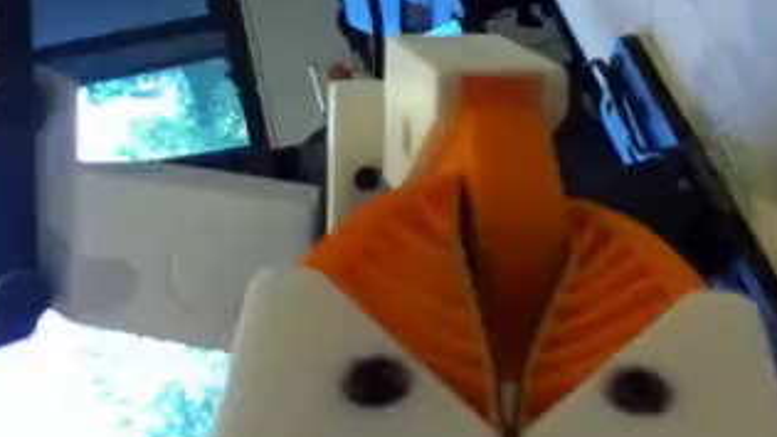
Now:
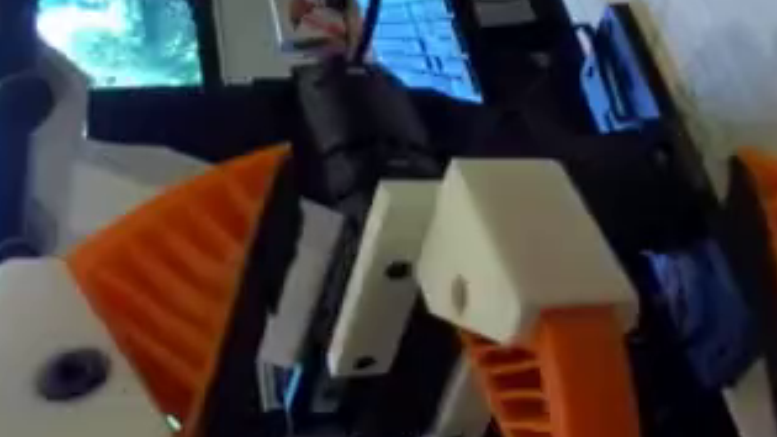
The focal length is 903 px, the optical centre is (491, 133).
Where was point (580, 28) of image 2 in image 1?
[594, 64]
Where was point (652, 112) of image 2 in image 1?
[670, 140]
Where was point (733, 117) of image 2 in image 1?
[749, 138]
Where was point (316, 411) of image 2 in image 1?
out of view
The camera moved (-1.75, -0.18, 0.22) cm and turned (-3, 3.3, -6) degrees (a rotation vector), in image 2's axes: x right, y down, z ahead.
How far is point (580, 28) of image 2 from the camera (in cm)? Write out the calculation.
Match in image 1: (594, 64)
Lens distortion: small
Without the rotation = (594, 64) rotated by (3, -3.3, 6) degrees = (551, 25)
Disparity in x = 551 - 580 = -29 px
Pixels from centre = 551 - 491 = 60 px
Depth = (focal length * move right - pixels from centre * move ahead) / disparity = (903 * (-1.75) - 60 * 0.22) / (-29) = (-1580.25 - 13.2) / (-29) = -1593.45 / (-29) = 54.9 cm
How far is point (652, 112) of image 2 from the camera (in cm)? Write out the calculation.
Match in image 1: (670, 140)
Lens distortion: small
Without the rotation = (670, 140) rotated by (3, -3.3, 6) degrees = (617, 109)
Disparity in x = 617 - 652 = -35 px
Pixels from centre = 617 - 491 = 126 px
Depth = (focal length * move right - pixels from centre * move ahead) / disparity = (903 * (-1.75) - 126 * 0.22) / (-35) = (-1580.25 - 27.72) / (-35) = -1607.97 / (-35) = 45.9 cm
